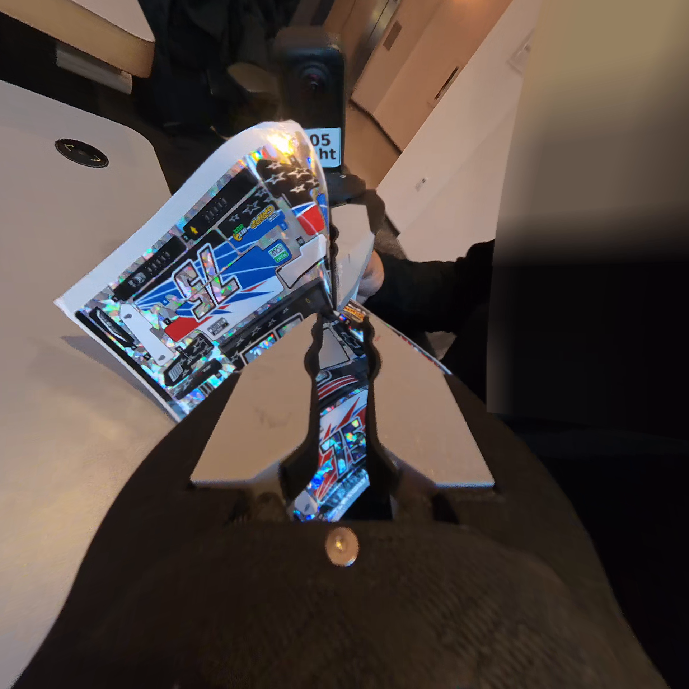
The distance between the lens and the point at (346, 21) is 4.66 m.
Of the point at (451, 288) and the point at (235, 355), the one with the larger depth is the point at (451, 288).
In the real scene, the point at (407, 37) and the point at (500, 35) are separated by 4.28 m, point to point.
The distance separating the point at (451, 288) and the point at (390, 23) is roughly 6.94 m.
